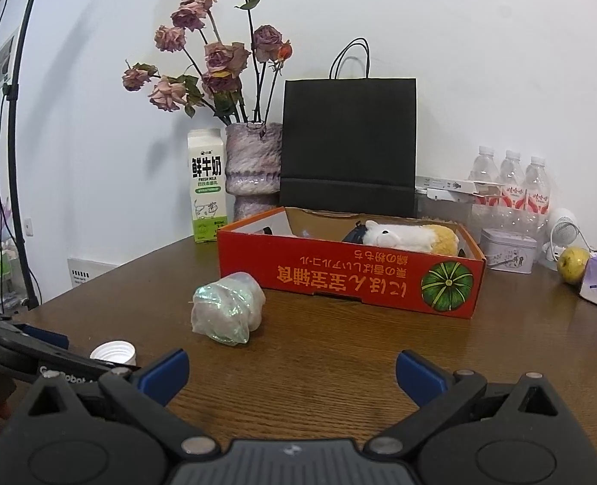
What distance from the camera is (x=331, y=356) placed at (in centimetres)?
26.3

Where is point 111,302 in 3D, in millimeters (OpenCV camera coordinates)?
(-242, 72, 357)

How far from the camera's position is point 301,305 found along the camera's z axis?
364 millimetres

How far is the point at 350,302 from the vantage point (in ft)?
1.208

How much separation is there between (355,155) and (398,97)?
0.454 feet

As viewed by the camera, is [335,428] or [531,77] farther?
[531,77]

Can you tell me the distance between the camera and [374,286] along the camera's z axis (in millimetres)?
354

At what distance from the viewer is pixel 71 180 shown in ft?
3.223

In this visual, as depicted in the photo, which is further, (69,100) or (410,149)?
(69,100)

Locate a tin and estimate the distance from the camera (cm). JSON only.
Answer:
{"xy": [508, 249], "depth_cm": 48.8}

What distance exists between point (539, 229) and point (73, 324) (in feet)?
2.662

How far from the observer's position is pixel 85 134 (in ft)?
2.993

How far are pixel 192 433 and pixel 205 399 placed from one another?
172mm

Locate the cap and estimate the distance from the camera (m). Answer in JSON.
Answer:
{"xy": [115, 353], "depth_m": 0.223}

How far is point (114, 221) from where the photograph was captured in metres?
0.947

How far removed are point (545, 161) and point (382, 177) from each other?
40.1 cm

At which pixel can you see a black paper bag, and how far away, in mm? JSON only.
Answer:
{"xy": [349, 148], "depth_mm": 567}

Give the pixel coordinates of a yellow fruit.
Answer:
(571, 264)

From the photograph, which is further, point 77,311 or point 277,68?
point 277,68

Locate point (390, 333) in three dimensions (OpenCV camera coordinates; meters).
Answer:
(0.093, 0.089, 0.300)

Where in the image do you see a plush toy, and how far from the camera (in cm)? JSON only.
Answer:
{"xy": [408, 234], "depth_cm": 35.2}

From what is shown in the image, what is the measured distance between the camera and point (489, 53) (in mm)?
522
